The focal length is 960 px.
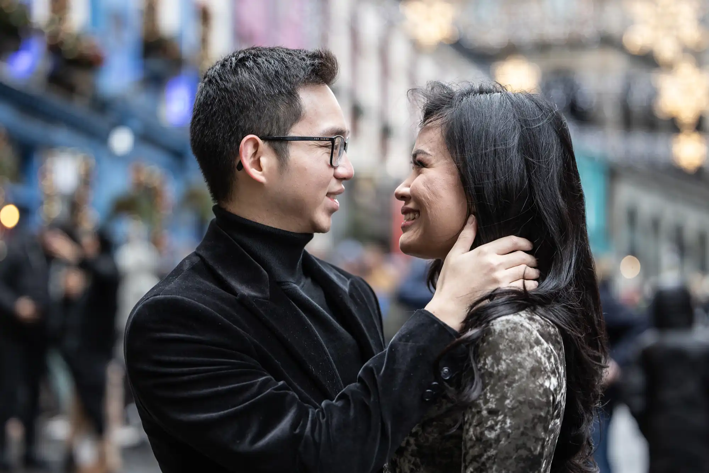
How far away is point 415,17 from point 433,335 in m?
11.5

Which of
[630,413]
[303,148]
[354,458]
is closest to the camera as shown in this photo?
[354,458]

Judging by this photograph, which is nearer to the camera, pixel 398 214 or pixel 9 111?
pixel 9 111

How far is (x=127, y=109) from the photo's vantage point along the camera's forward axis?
15.0 metres

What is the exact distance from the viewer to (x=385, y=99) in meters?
32.8

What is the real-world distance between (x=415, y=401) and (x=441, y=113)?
30.9 inches

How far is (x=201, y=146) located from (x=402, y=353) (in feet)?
2.57

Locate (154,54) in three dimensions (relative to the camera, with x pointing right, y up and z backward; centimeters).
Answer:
(-325, 295, -1563)

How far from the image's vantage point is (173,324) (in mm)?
2225

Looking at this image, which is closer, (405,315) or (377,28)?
(405,315)

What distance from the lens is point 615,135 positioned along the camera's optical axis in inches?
1794

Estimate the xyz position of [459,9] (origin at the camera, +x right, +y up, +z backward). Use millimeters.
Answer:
(4986, 10783, -45750)

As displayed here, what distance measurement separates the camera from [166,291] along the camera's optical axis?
2.30m

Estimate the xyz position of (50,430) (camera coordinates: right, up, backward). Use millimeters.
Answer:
(-3275, -2088, -10367)

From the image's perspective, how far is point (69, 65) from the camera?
501 inches

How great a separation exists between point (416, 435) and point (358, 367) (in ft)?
0.91

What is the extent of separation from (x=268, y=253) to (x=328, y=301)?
0.27 m

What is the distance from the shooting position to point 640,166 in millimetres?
54062

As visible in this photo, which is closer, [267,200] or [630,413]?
[267,200]

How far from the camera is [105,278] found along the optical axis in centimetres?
768

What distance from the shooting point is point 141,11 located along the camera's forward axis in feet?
51.4

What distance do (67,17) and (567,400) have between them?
1181 cm

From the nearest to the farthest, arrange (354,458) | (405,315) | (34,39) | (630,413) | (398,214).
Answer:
1. (354,458)
2. (630,413)
3. (405,315)
4. (34,39)
5. (398,214)
